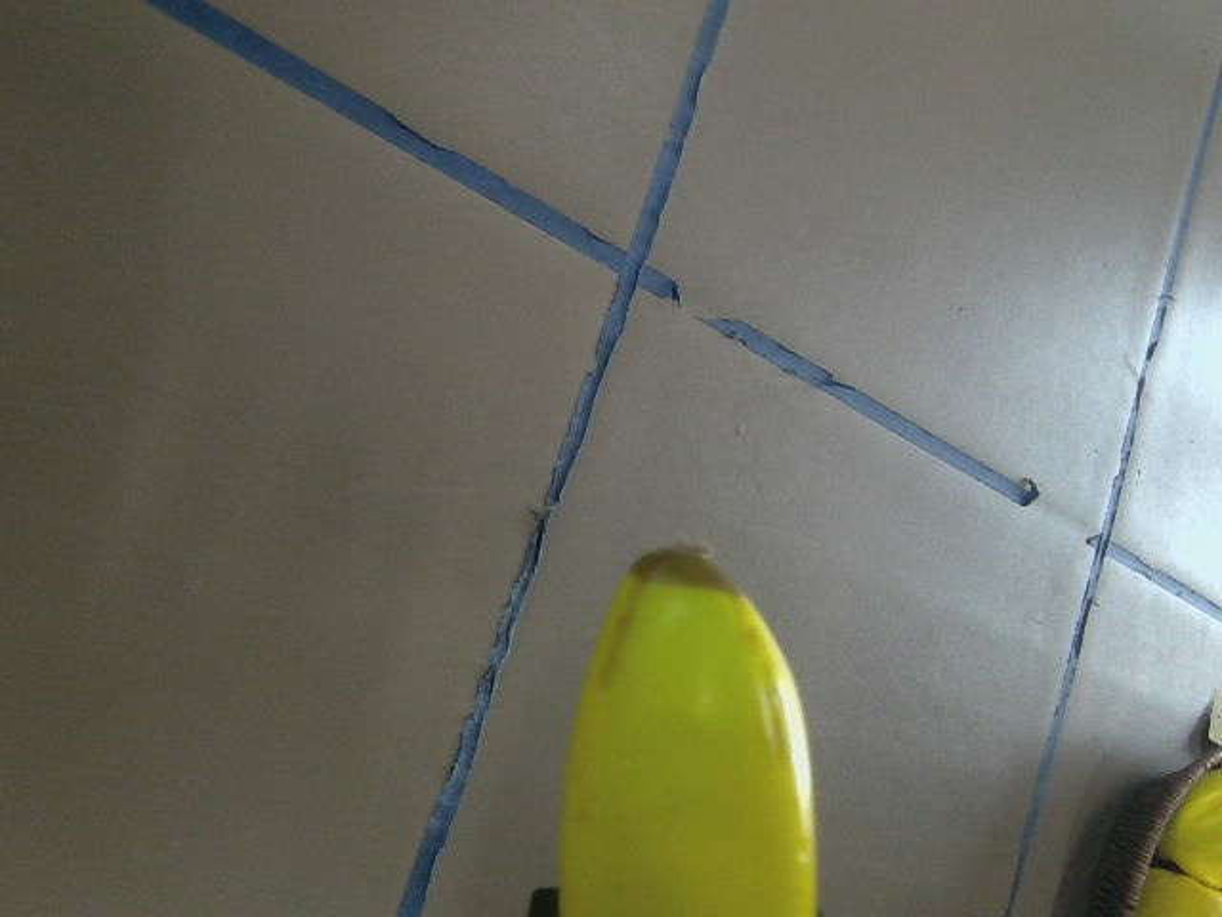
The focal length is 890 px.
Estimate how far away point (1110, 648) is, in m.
0.59
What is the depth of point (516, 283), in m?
0.34
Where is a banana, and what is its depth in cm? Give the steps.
Location: (690, 797)
Endpoints: (573, 732), (804, 732)
Size in the image = 804 − 573 = 231 px
Actual size ≈ 3.5 cm
Distance from the camera = focal length × actual size / size in the image = 890 × 3.5 / 231 = 13.5 cm
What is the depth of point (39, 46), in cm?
25.5
